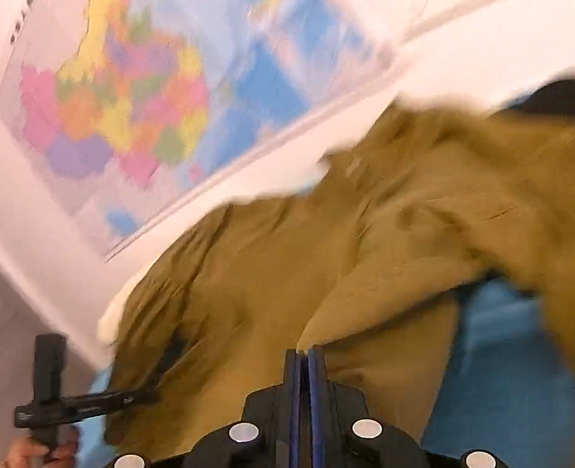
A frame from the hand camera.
Tell me whether the spot at pixel [69, 301] is closer to the camera than the spot at pixel [500, 3]. Answer yes or no. -> No
Tell me whether the spot at pixel [427, 30] is closer to the camera than the spot at pixel [261, 131]. Answer yes or no. -> Yes
Depth estimate for the spot at pixel [336, 135], please. Roughly is fine. Reply in plain English. -> About 564 mm.
